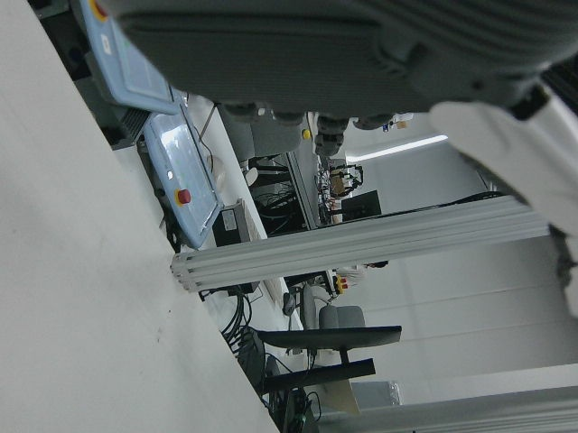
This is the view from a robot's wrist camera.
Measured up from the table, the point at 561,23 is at 36.8 centimeters.
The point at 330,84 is 32.8 centimeters above the table.
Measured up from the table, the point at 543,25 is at 36.5 centimeters.
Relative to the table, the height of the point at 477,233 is 45.8 centimeters.
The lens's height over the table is 33.4 centimeters.
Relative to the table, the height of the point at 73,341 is 0.0 centimeters.
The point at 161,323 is 0.0 centimeters above the table.
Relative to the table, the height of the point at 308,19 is 32.7 centimeters.
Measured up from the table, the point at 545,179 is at 38.4 centimeters.
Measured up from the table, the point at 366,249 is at 30.5 centimeters.
